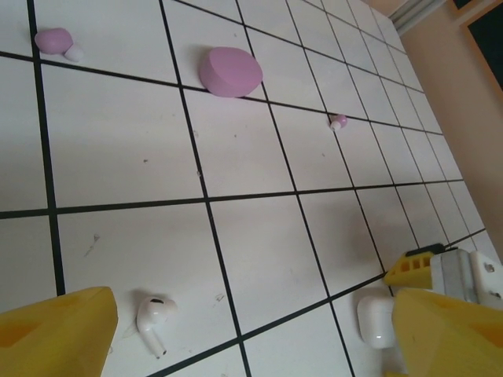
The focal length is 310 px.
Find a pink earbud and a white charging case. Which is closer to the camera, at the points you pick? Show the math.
Pink earbud: pixel (337, 122), depth ~ 37.1 cm
White charging case: pixel (372, 320), depth ~ 28.1 cm
Comparison: 28.1 < 37.1
Answer: white charging case
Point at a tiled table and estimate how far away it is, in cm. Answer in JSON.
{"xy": [118, 141], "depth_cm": 20.8}
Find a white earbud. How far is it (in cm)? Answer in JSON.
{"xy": [153, 319], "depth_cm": 17.9}
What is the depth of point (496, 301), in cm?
20.1
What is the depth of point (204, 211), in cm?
22.9
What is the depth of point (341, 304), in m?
0.279
